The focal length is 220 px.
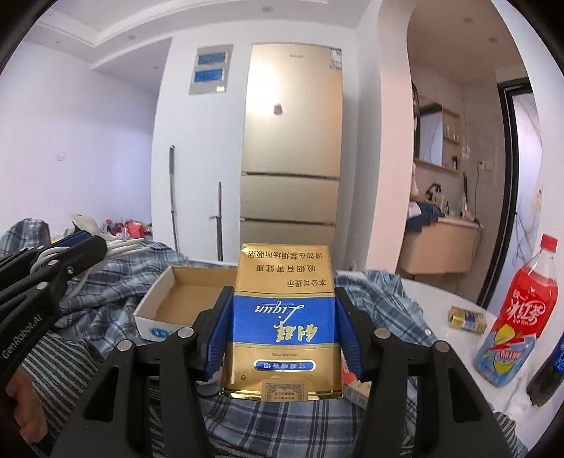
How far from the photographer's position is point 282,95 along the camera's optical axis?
97.7 centimetres

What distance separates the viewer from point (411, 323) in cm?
25.9

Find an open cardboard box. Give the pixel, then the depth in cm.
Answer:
[183, 296], 36.1 cm

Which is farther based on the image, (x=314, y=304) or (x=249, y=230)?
(x=249, y=230)

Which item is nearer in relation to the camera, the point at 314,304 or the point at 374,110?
the point at 314,304

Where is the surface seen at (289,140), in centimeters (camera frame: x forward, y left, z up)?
(104.4, -4.4, 49.0)

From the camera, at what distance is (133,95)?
2225mm

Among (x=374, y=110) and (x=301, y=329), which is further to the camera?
(x=374, y=110)

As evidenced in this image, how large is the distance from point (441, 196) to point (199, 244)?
83.25 inches

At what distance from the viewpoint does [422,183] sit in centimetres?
152.3

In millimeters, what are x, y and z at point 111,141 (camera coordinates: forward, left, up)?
(2117, 2356, 1309)

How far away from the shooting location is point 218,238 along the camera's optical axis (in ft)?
4.50

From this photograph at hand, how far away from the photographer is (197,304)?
0.35 m

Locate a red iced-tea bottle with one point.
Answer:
(522, 310)

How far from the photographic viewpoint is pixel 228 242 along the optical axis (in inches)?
68.43

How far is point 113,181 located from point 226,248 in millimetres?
2196

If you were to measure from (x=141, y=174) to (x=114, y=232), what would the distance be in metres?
1.16

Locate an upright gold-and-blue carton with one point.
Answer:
[284,317]

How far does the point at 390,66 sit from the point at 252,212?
130.8cm

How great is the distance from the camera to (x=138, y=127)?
8.413 ft
